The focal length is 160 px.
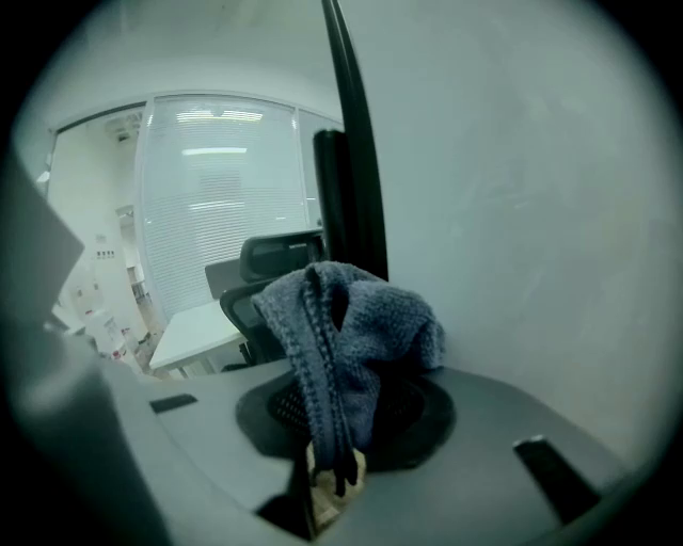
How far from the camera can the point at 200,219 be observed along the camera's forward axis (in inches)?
34.28

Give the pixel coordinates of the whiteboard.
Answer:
[534,212]

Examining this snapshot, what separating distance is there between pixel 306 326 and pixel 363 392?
48mm

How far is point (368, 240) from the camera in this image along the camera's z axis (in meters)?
0.10

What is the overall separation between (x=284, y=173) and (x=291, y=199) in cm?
24.8

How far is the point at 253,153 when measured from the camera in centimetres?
102.1

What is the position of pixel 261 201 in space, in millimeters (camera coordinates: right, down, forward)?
(-671, -571, 1149)

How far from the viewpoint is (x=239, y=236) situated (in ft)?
3.53

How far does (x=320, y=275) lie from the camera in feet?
0.26

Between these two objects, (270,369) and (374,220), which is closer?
(270,369)

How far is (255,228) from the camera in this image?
1149mm

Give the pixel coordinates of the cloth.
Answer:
[358, 319]

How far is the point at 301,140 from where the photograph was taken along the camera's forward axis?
126.1cm

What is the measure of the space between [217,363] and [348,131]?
1.62m

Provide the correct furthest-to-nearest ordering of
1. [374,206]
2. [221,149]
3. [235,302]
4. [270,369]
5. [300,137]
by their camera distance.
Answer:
[300,137], [221,149], [235,302], [374,206], [270,369]

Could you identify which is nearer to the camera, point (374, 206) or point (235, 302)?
point (374, 206)

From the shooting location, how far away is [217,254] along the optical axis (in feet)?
3.21

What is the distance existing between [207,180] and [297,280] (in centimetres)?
140.3

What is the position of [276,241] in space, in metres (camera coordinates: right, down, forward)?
(-0.204, -0.091, 0.454)
